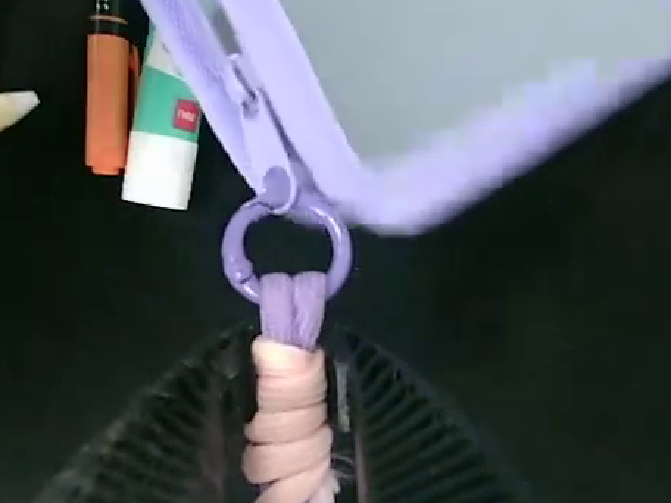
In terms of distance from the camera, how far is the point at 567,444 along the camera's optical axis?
0.244 metres

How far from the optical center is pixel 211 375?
10.5 cm

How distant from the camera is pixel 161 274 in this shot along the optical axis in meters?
0.219

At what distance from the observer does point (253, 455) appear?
11.2 centimetres

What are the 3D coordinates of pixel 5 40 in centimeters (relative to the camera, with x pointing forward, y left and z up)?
(20.4, 10.1, 6.4)

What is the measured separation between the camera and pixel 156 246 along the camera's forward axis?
0.714 ft

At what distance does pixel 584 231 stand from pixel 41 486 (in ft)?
0.670

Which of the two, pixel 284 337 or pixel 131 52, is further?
pixel 131 52

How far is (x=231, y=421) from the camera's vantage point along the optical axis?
105mm

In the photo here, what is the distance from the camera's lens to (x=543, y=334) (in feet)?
0.783

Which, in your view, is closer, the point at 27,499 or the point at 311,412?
the point at 311,412

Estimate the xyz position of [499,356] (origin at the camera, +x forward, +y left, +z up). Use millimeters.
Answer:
(237, -58, -37)

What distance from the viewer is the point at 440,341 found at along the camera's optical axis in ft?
0.767

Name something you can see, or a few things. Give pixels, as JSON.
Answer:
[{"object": "ring", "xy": [290, 243]}, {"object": "zipper cord", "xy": [290, 433]}]

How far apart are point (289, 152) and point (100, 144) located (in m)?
0.088

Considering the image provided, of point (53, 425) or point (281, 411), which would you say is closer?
point (281, 411)

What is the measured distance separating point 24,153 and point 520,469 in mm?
200
